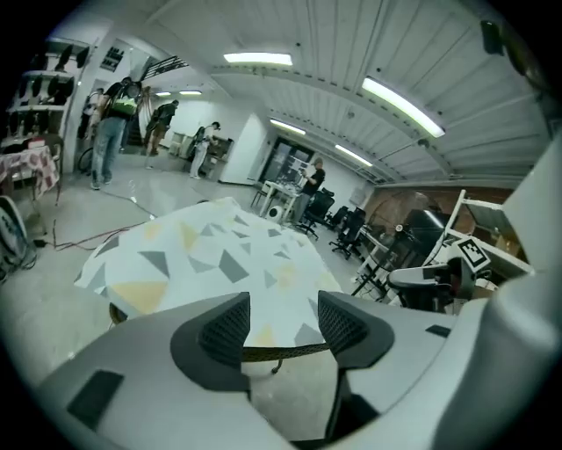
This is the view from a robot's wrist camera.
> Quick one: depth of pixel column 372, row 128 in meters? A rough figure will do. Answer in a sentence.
From the viewpoint of this photo, pixel column 372, row 128 is 2.3 metres away.
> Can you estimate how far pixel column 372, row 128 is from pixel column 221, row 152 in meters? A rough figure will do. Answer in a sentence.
The actual distance between pixel column 221, row 152 and pixel column 372, row 128 is close to 4.2 metres.
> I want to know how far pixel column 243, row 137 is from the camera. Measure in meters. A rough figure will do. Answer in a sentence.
Seen from the camera, pixel column 243, row 137 lies at a depth of 3.7 metres.
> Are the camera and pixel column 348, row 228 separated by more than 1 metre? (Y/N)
Y
